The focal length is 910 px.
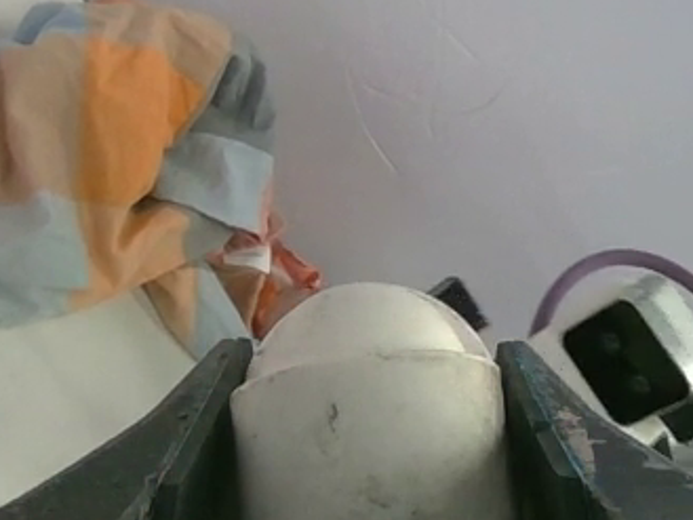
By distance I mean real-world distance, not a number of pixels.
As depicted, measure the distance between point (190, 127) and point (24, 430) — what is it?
0.740 ft

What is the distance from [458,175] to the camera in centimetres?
83.6

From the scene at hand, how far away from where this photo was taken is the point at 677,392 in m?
0.308

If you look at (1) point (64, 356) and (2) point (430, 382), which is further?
(1) point (64, 356)

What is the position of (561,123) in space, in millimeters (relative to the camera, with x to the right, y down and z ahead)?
(191, -121, 796)

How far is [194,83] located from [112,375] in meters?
0.201

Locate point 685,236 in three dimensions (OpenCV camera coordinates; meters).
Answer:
(0.310, -0.021, 0.817)

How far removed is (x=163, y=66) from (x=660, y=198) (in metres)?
0.463

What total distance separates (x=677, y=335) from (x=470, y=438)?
0.218 m

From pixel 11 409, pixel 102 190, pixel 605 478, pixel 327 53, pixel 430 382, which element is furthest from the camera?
pixel 327 53

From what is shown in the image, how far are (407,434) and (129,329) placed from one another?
1.835ft

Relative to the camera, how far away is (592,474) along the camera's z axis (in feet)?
0.298

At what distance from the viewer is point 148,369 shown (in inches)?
25.45

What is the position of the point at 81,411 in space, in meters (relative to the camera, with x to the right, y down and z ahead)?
(-0.163, 0.094, 0.573)

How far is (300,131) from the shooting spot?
849 mm

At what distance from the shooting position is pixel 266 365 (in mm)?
125

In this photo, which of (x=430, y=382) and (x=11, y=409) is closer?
(x=430, y=382)

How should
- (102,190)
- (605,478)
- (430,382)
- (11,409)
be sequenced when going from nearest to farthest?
(605,478)
(430,382)
(11,409)
(102,190)

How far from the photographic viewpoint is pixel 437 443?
110 millimetres

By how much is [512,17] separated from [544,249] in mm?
218

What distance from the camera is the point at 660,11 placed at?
2.431ft

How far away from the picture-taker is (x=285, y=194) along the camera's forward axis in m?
0.878

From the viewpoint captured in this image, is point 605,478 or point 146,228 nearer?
point 605,478
